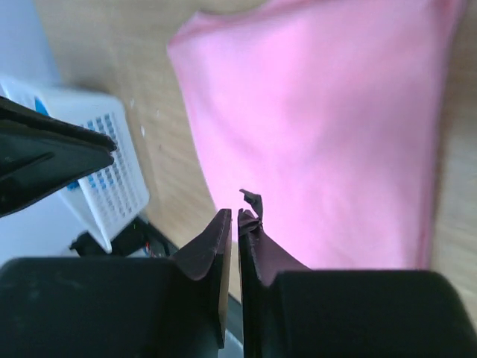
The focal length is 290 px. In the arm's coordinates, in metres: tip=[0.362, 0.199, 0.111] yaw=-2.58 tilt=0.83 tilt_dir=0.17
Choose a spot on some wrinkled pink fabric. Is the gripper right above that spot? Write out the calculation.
Wrinkled pink fabric: at (311, 97)
Where the gripper would land: (322, 157)
Offset right in the picture ≈ -0.015 m
Offset up in the picture ≈ 0.039 m
Picture right, in the arm's axes = (cos(yaw), sin(yaw)) = (cos(-2.58), sin(-2.58)) = (-0.846, -0.533)
Picture up, in the arm's axes = (-sin(yaw), cos(yaw)) = (0.533, -0.846)
Move = offset right · picture right + offset up · picture up = -0.015 · (-0.846, -0.533) + 0.039 · (0.533, -0.846) = (0.033, -0.025) m
Target = tip + move = (0.362, 0.199) + (0.033, -0.025) = (0.395, 0.174) m
Distance to move = √(0.033² + (-0.025)²) = 0.041 m
Lined up (within 0.02 m)? 0.041 ≥ 0.02, so no
